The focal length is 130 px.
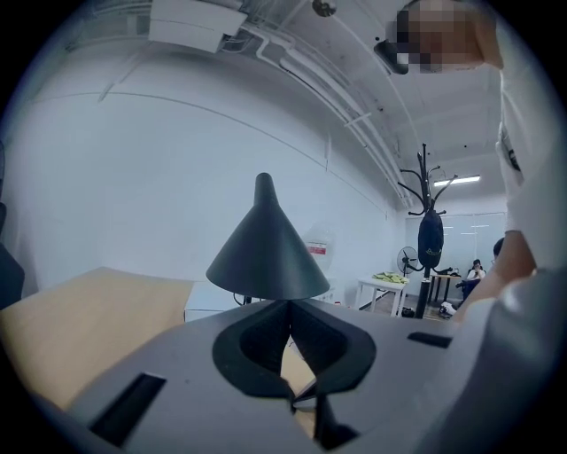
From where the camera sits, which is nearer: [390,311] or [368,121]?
[368,121]

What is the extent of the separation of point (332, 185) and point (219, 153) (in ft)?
4.598

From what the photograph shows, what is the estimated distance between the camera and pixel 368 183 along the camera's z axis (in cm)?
239.6

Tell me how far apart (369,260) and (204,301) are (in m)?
2.674

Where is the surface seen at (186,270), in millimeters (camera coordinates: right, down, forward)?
(-690, 305, 794)

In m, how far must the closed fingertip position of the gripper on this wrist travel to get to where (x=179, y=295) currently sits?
0.768

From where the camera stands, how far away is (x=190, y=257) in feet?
2.692

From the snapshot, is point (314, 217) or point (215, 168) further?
point (314, 217)

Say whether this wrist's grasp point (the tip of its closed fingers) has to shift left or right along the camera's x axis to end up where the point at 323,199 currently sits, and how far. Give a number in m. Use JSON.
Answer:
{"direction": "right", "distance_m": 0.473}

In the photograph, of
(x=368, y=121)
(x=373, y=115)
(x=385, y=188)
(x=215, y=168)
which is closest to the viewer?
(x=215, y=168)

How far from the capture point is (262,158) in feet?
3.811

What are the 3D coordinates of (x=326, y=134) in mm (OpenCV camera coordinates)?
(632, -1411, 1733)

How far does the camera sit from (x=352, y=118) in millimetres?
1367

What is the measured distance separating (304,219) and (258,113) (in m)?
1.240

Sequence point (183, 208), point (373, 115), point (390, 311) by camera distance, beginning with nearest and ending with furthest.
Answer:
point (183, 208)
point (373, 115)
point (390, 311)

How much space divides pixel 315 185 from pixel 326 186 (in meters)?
0.199

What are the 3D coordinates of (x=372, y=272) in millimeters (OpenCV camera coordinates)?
(1768, 908, 2334)

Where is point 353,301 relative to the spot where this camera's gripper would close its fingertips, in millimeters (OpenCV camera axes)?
(1130, 1170, 1810)

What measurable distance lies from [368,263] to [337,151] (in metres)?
2.074

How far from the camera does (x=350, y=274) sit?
73.24 inches

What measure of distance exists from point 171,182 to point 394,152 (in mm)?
3782

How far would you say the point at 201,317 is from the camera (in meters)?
0.386

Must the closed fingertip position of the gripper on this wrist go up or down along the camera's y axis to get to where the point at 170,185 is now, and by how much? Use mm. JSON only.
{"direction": "up", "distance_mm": 348}

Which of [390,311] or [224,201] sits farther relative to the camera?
[390,311]

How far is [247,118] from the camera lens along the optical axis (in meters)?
1.082

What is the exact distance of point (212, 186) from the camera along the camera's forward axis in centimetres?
92.3

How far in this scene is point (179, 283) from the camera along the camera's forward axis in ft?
2.289
